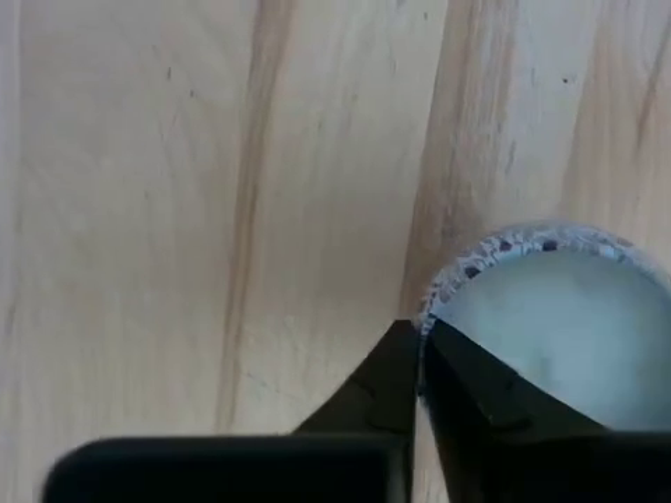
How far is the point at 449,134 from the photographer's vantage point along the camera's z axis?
12.4cm

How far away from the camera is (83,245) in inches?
4.46

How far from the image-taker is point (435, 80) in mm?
120

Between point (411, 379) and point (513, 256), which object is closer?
point (411, 379)

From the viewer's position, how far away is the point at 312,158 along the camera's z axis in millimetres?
119

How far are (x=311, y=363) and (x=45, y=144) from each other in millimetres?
85

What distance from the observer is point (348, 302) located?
0.129 meters

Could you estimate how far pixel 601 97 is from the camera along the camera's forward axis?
130 millimetres

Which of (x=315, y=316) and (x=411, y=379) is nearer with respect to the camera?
(x=411, y=379)

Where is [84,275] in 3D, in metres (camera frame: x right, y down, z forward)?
(-0.061, 0.006, 0.115)

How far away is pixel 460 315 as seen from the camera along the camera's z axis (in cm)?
10.9

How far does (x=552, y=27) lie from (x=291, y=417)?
135 millimetres

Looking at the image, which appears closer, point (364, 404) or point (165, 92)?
point (364, 404)

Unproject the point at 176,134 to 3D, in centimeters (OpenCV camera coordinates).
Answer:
(-3.8, -2.8, 11.2)

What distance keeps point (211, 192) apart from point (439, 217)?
0.062m

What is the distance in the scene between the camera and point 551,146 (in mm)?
131

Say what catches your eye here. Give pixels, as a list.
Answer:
- speckled white cup (578, 336)

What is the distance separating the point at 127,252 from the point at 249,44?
0.192ft
